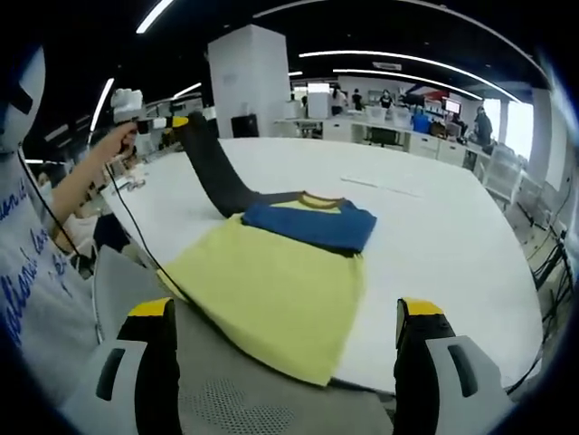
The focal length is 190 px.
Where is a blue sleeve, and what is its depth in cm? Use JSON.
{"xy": [308, 227], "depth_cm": 43.3}
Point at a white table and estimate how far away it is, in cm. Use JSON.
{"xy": [434, 245], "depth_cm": 34.2}
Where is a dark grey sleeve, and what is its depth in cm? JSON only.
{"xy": [213, 173], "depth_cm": 45.4}
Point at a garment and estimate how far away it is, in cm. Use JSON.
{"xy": [271, 290], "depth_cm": 30.5}
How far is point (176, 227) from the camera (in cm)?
48.9
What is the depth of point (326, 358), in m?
0.199
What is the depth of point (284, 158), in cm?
90.8
